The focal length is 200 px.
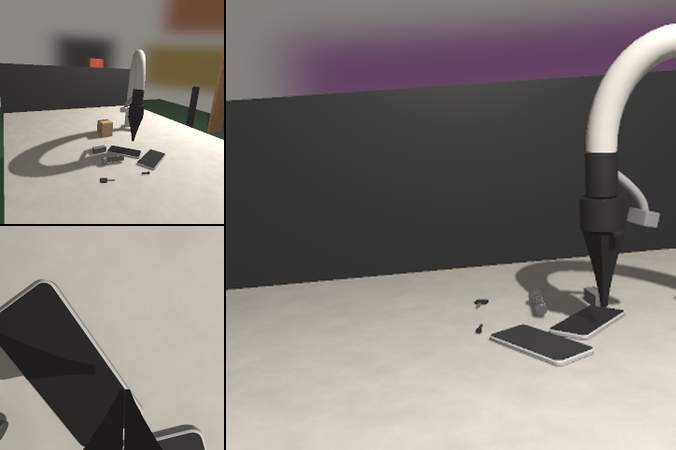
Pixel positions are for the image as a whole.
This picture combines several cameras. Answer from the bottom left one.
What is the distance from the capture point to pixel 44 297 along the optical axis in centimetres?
15.7

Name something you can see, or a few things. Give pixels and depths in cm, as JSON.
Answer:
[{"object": "phone", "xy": [59, 358], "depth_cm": 16.8}]

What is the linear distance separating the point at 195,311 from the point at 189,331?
0.02 m

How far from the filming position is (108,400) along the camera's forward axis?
17.2 cm

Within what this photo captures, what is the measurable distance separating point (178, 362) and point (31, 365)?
126mm

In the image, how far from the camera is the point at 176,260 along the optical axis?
148 mm

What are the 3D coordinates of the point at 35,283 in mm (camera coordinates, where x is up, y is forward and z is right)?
(44, 164, -62)

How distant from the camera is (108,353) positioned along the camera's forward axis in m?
0.17

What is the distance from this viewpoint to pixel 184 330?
0.16 m

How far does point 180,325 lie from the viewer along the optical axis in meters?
0.16

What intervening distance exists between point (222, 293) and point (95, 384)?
128 millimetres

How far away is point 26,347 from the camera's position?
0.17 m

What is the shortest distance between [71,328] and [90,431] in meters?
0.10

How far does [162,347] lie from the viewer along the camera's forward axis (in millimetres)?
165

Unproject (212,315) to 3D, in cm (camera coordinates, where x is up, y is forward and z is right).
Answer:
(1.9, 15.4, 8.2)
